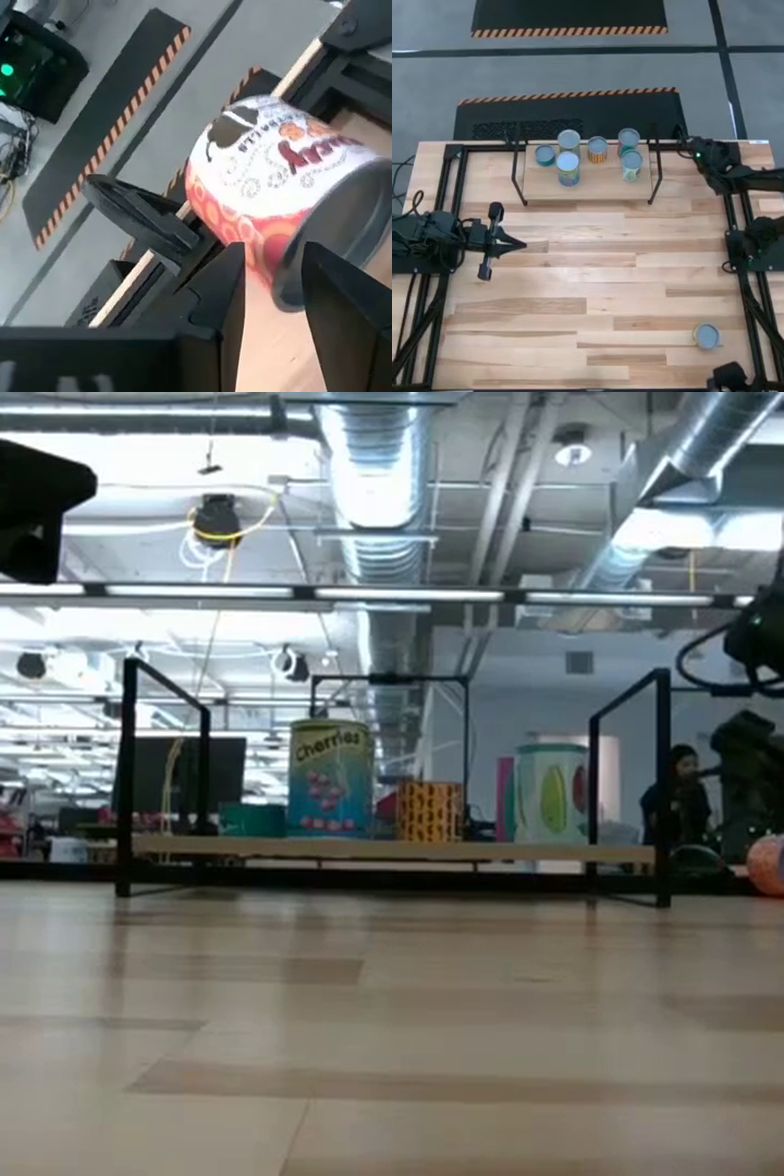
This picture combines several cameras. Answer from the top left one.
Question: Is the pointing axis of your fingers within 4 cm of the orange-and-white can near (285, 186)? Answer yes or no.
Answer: yes

